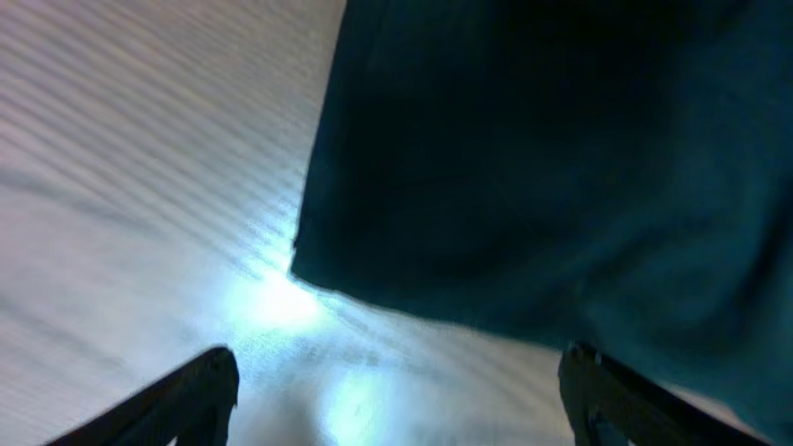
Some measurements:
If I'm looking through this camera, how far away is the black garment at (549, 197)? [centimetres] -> about 16.5 cm
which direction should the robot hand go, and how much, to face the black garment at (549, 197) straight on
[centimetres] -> right: 6.2 cm, up: 0.9 cm
